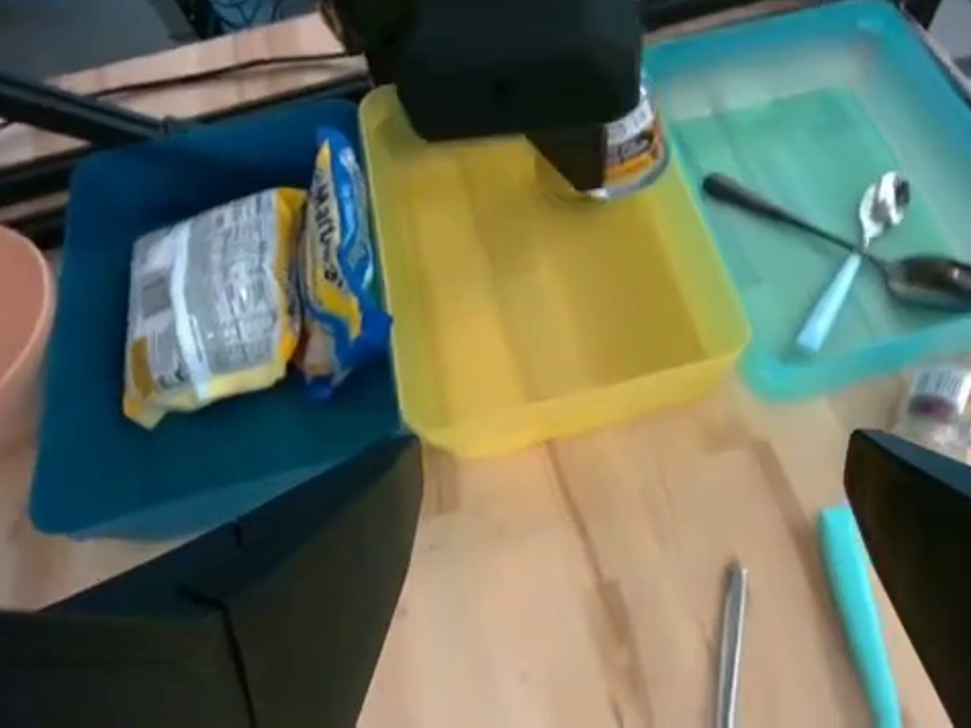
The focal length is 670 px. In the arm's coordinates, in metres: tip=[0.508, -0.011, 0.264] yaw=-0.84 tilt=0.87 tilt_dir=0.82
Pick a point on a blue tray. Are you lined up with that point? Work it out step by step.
Blue tray: at (133, 483)
Going straight down, the gripper lands at: (665, 641)
Offset right in the picture ≈ -0.303 m
Offset up in the picture ≈ 0.083 m
Picture right, in the arm's axes = (cos(yaw), sin(yaw)) = (cos(-0.84), sin(-0.84)) = (0.667, -0.745)
Picture up, in the arm's axes = (-sin(yaw), cos(yaw)) = (0.745, 0.667)
Move = offset right · picture right + offset up · picture up = -0.303 · (0.667, -0.745) + 0.083 · (0.745, 0.667) = (-0.140, 0.281) m
Goal = tip + move = (0.508, -0.011) + (-0.140, 0.281) = (0.368, 0.270) m
Distance to move = √((-0.140)² + 0.281²) = 0.314 m
Lined up (within 0.02 m)? 0.314 ≥ 0.02, so no
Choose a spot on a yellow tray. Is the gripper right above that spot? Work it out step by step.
Yellow tray: at (571, 328)
Going straight down, the gripper lands at: (665, 641)
Offset right in the picture ≈ -0.050 m
Offset up in the picture ≈ 0.186 m
Picture right, in the arm's axes = (cos(yaw), sin(yaw)) = (cos(-0.84), sin(-0.84)) = (0.667, -0.745)
Picture up, in the arm's axes = (-sin(yaw), cos(yaw)) = (0.745, 0.667)
Move = offset right · picture right + offset up · picture up = -0.050 · (0.667, -0.745) + 0.186 · (0.745, 0.667) = (0.105, 0.161) m
Goal = tip + move = (0.508, -0.011) + (0.105, 0.161) = (0.613, 0.150) m
Distance to move = √(0.105² + 0.161²) = 0.192 m
Lined up (within 0.02 m)? 0.192 ≥ 0.02, so no
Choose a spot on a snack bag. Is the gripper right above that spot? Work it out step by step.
Snack bag: at (211, 299)
Going straight down, the gripper lands at: (665, 641)
Offset right in the picture ≈ -0.256 m
Offset up in the picture ≈ 0.181 m
Picture right, in the arm's axes = (cos(yaw), sin(yaw)) = (cos(-0.84), sin(-0.84)) = (0.667, -0.745)
Picture up, in the arm's axes = (-sin(yaw), cos(yaw)) = (0.745, 0.667)
Move = offset right · picture right + offset up · picture up = -0.256 · (0.667, -0.745) + 0.181 · (0.745, 0.667) = (-0.036, 0.311) m
Goal = tip + move = (0.508, -0.011) + (-0.036, 0.311) = (0.472, 0.300) m
Distance to move = √((-0.036)² + 0.311²) = 0.313 m
Lined up (within 0.02 m)? 0.313 ≥ 0.02, so no
